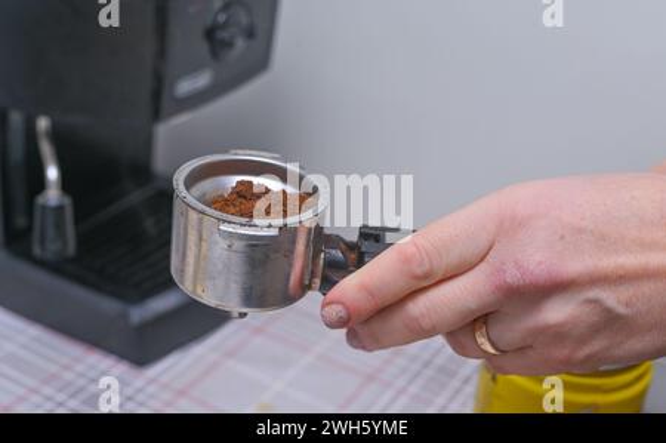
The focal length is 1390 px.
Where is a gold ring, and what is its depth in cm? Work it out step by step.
Pixel: (484, 337)
Edge pixels: (477, 319), (493, 354)
Size in the image = sqrt((493 - 477)^2 + (354 - 319)^2) = 38 px
Real size ≈ 1.9 cm
Depth = focal length * real size / size in the image = 1390 * 1.9 / 38 = 69.5 cm
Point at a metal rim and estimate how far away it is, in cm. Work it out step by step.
Pixel: (240, 220)
Edge pixels: (173, 180), (324, 209)
Size in the image = sqrt((324 - 173)^2 + (209 - 180)^2) = 154 px
Real size ≈ 6.5 cm
Depth = focal length * real size / size in the image = 1390 * 6.5 / 154 = 58.7 cm
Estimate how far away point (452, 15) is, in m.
0.922
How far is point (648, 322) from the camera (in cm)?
66.0
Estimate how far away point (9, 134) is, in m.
0.909
